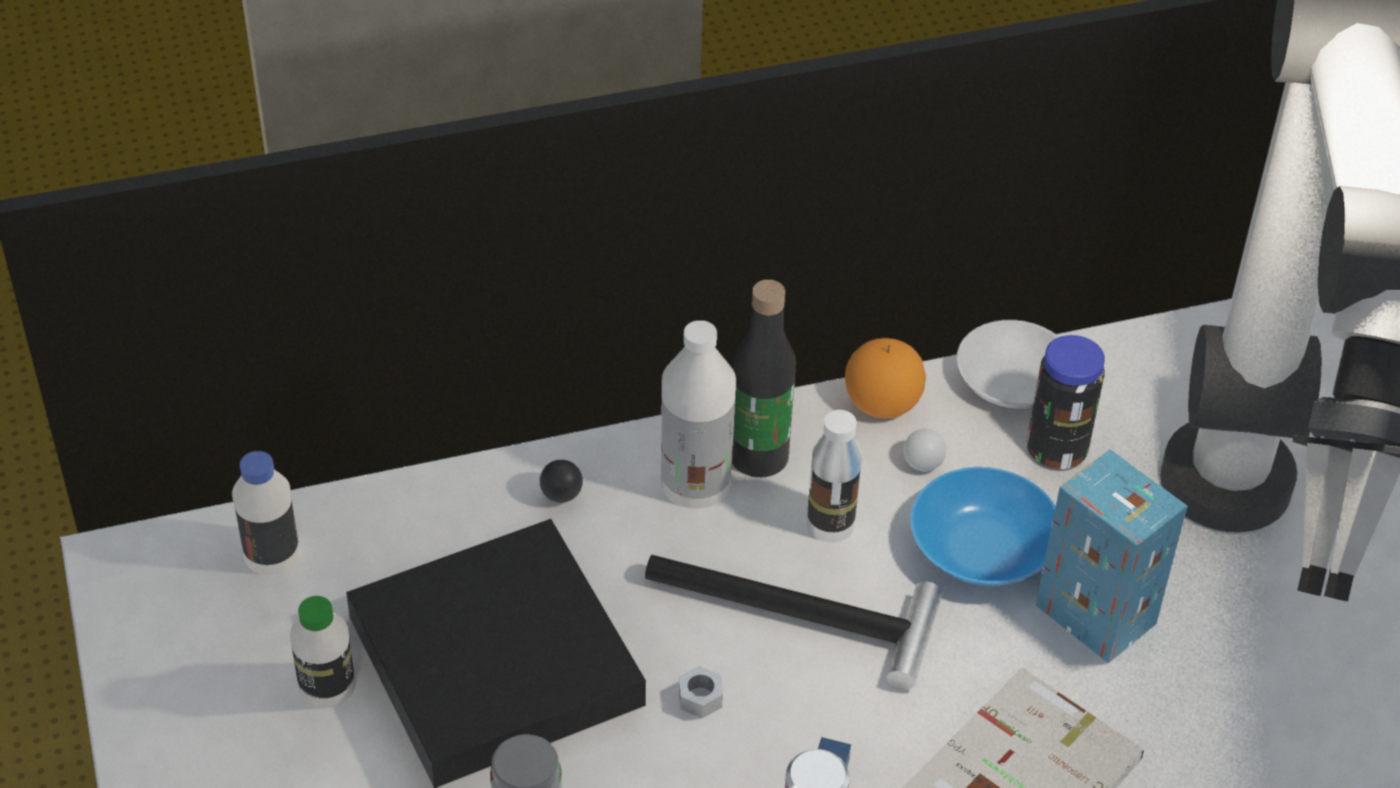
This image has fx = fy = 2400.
(1) Find the depth of the nut seen at (700, 681). I need it in m. Return JSON.
Solution: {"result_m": 2.20}
(2) Tell me the distance from the viewpoint to the bottle seen at (834, 479). I need it in m. Return JSON.
Solution: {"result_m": 2.26}
(3) Determine whether the surface at (791, 772) is positioned farther from the camera than the surface at (835, 525). Return JSON.
Solution: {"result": false}
(4) How far do you reckon the hammer seen at (818, 610) is from the nut seen at (700, 681)? I need it in m. Return JSON.
Solution: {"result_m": 0.13}
